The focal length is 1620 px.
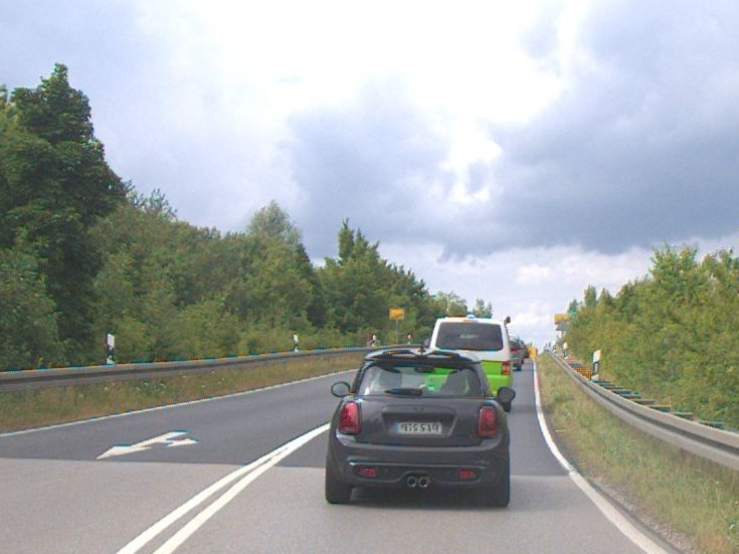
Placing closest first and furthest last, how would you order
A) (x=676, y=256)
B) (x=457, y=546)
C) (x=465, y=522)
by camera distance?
(x=457, y=546) → (x=465, y=522) → (x=676, y=256)

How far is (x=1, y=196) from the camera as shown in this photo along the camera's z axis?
36510mm

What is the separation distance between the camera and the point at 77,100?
37.1 meters

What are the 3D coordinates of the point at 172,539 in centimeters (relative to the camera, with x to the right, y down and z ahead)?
(-149, 190, 1236)

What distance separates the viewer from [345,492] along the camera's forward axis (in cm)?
1464

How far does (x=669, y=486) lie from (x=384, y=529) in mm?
3823

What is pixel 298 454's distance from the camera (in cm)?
2077

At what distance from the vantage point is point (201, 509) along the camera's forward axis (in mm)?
14546

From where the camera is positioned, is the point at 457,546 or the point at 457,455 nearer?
the point at 457,546

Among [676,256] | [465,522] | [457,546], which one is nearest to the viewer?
[457,546]

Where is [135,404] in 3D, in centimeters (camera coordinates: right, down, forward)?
(-442, 230, 3100)

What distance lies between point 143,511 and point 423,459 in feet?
8.18

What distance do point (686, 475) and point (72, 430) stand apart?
10.8m

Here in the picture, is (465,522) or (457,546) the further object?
(465,522)

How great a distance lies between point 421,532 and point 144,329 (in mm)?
29125

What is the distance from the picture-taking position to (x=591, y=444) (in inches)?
908

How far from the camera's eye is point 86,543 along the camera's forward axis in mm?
12169

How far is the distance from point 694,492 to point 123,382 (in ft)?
66.2

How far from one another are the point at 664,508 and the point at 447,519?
2.06 m

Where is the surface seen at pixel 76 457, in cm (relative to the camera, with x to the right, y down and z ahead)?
(-352, 208, 1980)

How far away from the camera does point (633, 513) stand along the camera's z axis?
14.7 m

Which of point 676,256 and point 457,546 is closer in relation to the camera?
point 457,546

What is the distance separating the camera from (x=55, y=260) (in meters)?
37.9
